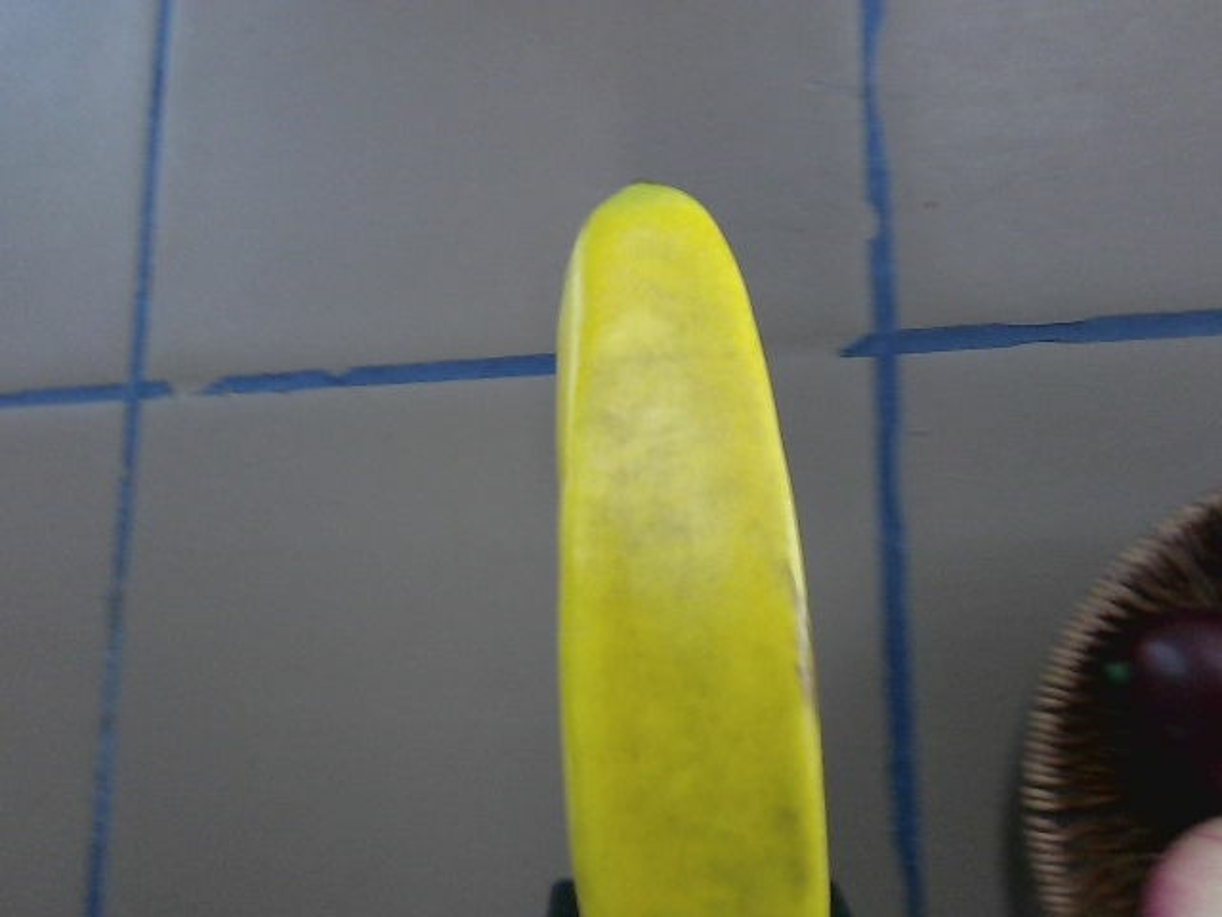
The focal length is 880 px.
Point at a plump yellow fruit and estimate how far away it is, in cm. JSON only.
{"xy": [694, 768], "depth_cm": 11.4}
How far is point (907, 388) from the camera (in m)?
0.357
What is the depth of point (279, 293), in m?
0.465
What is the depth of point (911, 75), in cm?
37.5
